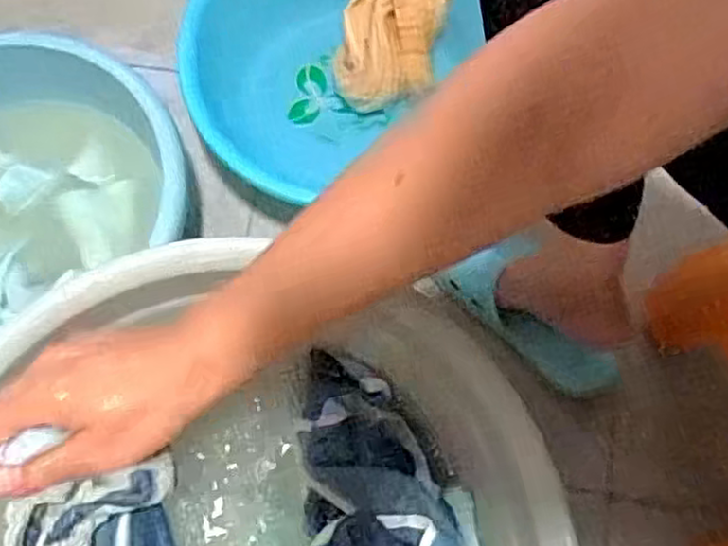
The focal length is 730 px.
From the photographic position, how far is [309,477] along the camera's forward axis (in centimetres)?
41.3

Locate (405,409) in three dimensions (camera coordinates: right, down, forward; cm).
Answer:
(2.4, 7.9, 42.1)

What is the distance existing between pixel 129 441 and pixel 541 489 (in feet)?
0.668

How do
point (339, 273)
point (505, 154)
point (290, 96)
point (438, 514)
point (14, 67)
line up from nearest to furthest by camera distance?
point (505, 154) → point (339, 273) → point (438, 514) → point (14, 67) → point (290, 96)

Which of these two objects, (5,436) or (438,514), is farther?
(438,514)

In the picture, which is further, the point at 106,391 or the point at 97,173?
the point at 97,173

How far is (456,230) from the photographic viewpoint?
299mm

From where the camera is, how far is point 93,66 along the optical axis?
693mm

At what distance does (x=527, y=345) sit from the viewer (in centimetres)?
67.4

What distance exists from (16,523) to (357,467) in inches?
6.95

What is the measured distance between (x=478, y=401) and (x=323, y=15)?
523mm

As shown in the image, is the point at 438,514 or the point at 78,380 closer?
the point at 78,380

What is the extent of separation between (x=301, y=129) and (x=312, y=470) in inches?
17.16

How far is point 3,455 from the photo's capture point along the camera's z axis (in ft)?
1.092

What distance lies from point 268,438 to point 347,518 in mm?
66

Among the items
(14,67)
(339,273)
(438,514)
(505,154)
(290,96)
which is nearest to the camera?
(505,154)

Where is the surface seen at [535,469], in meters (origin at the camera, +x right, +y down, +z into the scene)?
(0.087, 0.100, 0.373)

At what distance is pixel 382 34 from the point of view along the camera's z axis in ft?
2.426

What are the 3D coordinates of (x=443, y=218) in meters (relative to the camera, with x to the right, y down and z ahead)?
(0.032, -0.022, 0.296)

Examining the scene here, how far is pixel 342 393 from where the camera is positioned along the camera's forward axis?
0.423m

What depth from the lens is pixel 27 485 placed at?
13.16 inches

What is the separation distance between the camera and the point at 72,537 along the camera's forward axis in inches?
13.34

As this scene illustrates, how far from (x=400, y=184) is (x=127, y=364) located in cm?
15.5
